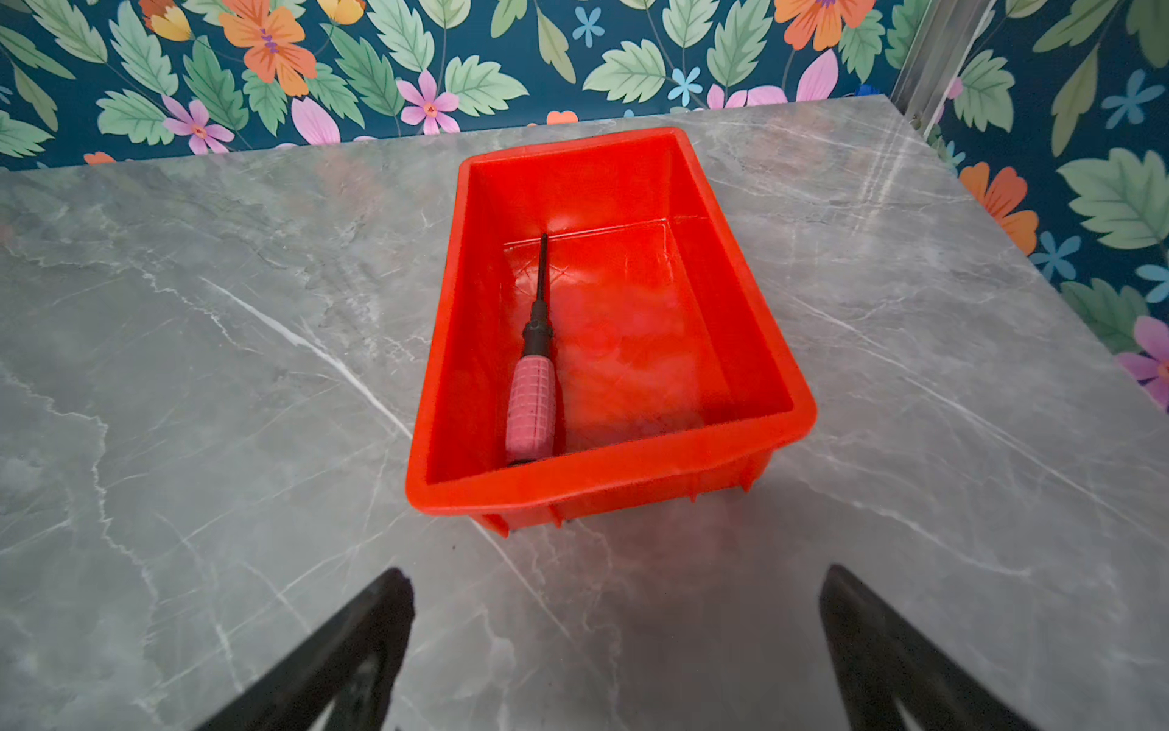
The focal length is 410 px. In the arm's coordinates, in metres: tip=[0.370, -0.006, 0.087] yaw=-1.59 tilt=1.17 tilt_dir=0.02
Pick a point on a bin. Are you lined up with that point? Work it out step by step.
Bin: pixel (607, 488)
Going straight down, the gripper lands at: (609, 645)
Error right in the image ≈ 0.003 m
Error up in the image ≈ 0.030 m
Image right, in the arm's axes = (cos(yaw), sin(yaw)) = (cos(-1.59), sin(-1.59)) = (-0.019, -1.000)
Image up, in the arm's axes = (-sin(yaw), cos(yaw)) = (1.000, -0.019)
Move = error right × image right + error up × image up = 0.003 × (-0.019, -1.000) + 0.030 × (1.000, -0.019) = (0.030, -0.004) m
Target = tip + move = (0.370, -0.006) + (0.030, -0.004) = (0.400, -0.010) m
Distance to move = √(0.030² + (-0.004)²) = 0.030 m
Lined up (within 0.02 m)? 0.030 ≥ 0.02, so no
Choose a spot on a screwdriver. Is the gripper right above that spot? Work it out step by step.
Screwdriver: pixel (534, 354)
Going straight down, the gripper lands at: (609, 645)
Error right in the image ≈ -0.033 m
Error up in the image ≈ 0.107 m
Image right, in the arm's axes = (cos(yaw), sin(yaw)) = (cos(-1.59), sin(-1.59)) = (-0.019, -1.000)
Image up, in the arm's axes = (-sin(yaw), cos(yaw)) = (1.000, -0.019)
Move = error right × image right + error up × image up = -0.033 × (-0.019, -1.000) + 0.107 × (1.000, -0.019) = (0.108, 0.031) m
Target = tip + move = (0.370, -0.006) + (0.108, 0.031) = (0.478, 0.025) m
Distance to move = √(0.108² + 0.031²) = 0.112 m
Lined up (within 0.02 m)? 0.112 ≥ 0.02, so no
